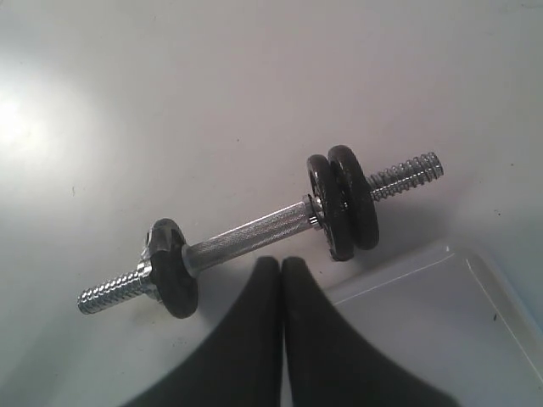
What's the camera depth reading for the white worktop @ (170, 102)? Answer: 59.3 centimetres
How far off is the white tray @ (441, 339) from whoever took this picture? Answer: 33.7 centimetres
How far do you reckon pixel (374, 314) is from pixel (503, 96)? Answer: 26.0 centimetres
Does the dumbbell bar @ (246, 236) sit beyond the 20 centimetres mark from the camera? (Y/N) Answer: Y
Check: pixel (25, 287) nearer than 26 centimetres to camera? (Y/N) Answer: N
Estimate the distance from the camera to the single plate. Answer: 35.0 centimetres
